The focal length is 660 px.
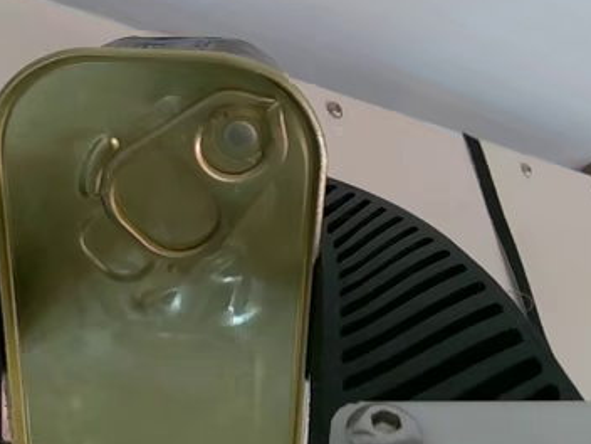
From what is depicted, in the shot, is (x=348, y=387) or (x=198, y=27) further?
(x=198, y=27)

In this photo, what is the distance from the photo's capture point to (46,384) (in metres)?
0.109

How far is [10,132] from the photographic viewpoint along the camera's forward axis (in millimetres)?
96

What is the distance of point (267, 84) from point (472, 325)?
45 mm

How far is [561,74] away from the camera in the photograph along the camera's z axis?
2.136 ft

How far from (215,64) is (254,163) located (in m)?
0.016

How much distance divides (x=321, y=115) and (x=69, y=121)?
1.318 feet

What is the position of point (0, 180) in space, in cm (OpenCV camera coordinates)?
(-4.6, -0.6, 9.8)

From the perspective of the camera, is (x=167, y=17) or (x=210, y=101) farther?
(x=167, y=17)

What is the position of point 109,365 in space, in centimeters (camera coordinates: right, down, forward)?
(-3.1, 2.4, 10.9)

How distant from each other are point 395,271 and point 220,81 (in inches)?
1.54

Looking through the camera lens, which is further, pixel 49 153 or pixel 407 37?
pixel 407 37

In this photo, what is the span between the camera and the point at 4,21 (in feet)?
1.127

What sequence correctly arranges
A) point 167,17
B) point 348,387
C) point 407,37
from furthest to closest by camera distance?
point 407,37
point 167,17
point 348,387

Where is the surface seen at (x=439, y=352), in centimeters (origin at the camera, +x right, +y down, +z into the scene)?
(1.8, 1.7, 8.9)

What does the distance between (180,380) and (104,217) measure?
3.1 cm

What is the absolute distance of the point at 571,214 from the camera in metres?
0.691

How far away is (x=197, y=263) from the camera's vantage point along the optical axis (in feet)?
0.347

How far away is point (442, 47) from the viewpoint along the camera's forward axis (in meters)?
0.577

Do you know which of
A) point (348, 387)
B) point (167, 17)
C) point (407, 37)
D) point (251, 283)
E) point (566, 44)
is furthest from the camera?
point (566, 44)

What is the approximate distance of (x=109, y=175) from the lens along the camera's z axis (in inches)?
3.94

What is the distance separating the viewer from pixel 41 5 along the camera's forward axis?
36.4cm

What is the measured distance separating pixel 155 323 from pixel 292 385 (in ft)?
0.083
